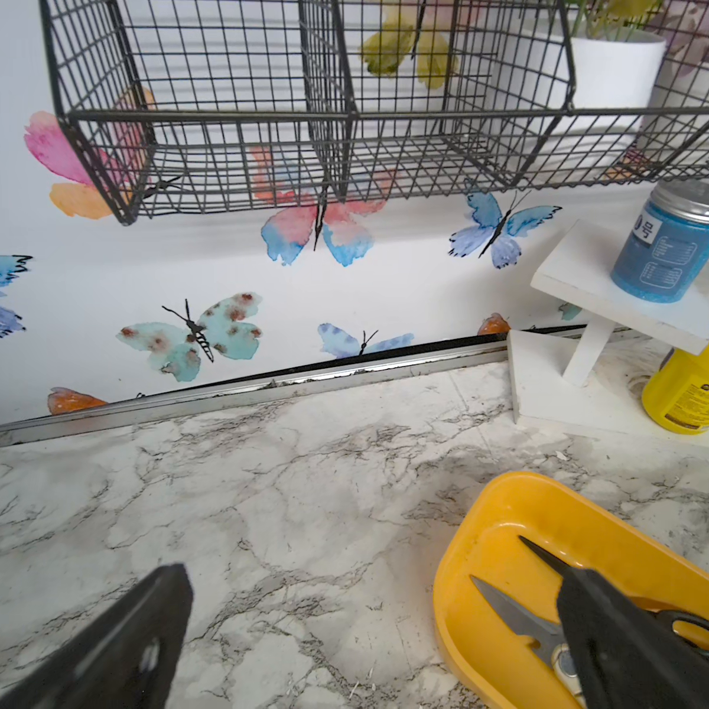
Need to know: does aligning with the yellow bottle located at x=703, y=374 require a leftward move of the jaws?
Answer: No.
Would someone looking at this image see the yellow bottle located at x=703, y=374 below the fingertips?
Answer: No.
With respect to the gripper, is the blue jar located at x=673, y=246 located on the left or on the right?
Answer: Right.
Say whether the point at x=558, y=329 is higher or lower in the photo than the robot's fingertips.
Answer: Higher.
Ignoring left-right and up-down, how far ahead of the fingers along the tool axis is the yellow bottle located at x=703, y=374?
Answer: 0.286 meters.
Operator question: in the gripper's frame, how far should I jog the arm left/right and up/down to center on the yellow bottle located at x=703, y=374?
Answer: 0.330 meters right, 0.102 meters down.
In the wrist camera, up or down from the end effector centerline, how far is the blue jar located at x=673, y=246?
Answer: 0.018 meters up.
